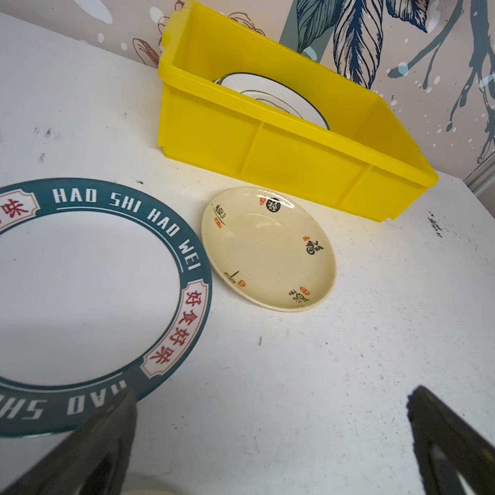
Are the robot's fingers to the right of the teal-rimmed lettered plate @ (45, 296)?
yes
Would a robot that picked up the teal-rimmed lettered plate @ (45, 296) and carried it to the small plate @ (268, 248) need to move it farther from the camera or closer to the camera?
farther
The small plate @ (268, 248) doesn't move. Which way, right or left, does the teal-rimmed lettered plate @ (45, 296) need to travel in the image to reach it?
right
